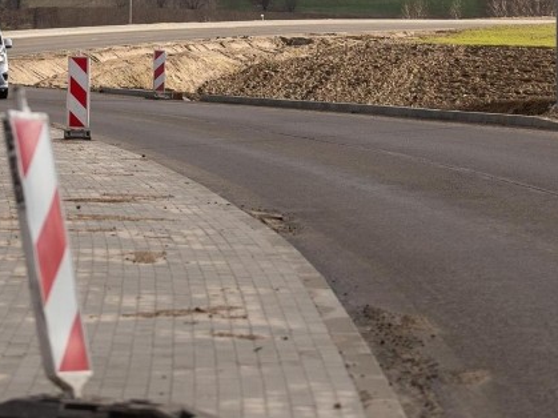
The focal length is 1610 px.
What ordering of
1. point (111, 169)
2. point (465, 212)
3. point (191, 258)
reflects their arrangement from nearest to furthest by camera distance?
point (191, 258) → point (465, 212) → point (111, 169)

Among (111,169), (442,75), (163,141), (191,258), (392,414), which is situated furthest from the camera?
(442,75)

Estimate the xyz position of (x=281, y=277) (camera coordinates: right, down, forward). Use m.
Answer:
(0.02, 0.47, 11.12)

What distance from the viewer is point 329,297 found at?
10352mm

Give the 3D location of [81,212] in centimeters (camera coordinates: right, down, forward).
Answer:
(-182, 3, 1484)

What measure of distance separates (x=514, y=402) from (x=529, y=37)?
59.2 m

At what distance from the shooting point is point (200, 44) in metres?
66.1

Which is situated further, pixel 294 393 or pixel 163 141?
pixel 163 141

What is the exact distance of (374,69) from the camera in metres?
52.2

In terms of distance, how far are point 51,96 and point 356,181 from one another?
2295cm

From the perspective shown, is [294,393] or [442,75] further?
[442,75]

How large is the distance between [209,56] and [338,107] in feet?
92.5

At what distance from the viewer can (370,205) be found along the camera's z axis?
16236 mm

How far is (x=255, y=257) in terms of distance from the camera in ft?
39.8

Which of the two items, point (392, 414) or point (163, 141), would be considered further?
point (163, 141)

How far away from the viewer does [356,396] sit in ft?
24.4

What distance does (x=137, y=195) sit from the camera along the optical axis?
54.7ft

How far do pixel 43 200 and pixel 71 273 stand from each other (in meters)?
0.38

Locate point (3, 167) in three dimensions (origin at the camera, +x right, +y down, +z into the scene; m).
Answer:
(-3.28, -0.50, 19.08)

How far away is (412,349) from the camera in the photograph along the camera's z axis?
906 centimetres

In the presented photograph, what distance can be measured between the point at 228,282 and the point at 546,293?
212cm

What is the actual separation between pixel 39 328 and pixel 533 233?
7.87 meters

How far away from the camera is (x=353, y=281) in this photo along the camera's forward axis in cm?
1152
